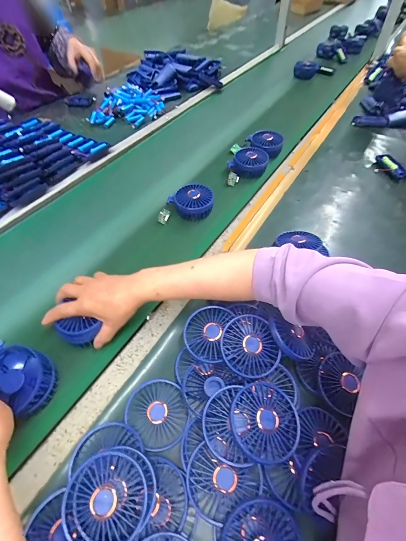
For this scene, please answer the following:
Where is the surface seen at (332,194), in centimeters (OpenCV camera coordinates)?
(31.0, -18.3, 67.3)

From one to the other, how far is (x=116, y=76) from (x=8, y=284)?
875 mm

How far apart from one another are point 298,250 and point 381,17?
79.59 inches

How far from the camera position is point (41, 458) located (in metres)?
0.354

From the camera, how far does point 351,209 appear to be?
25.66 inches

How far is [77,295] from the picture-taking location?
424 mm

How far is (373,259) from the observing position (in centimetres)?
60.2

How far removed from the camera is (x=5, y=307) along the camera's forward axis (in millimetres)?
637

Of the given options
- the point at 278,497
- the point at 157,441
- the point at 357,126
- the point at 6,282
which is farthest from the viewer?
the point at 357,126

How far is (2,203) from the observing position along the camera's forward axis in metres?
0.618

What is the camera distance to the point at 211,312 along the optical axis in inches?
17.22

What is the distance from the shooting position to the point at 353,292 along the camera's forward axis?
28.1 centimetres

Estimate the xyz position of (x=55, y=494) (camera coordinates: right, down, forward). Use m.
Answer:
(-0.170, 0.258, 0.324)

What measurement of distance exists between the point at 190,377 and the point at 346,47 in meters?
1.397

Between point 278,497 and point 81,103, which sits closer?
point 278,497

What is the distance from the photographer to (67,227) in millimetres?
705

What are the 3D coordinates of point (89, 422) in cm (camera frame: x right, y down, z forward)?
(-15.3, 20.4, 37.8)

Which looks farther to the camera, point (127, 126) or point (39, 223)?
point (127, 126)

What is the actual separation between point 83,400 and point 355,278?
0.382 metres

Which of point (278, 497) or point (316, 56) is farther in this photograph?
point (316, 56)

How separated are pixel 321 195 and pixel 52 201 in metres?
0.629

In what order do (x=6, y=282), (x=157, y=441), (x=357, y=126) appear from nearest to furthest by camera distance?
(x=157, y=441) → (x=6, y=282) → (x=357, y=126)

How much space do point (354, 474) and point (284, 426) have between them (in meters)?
0.083
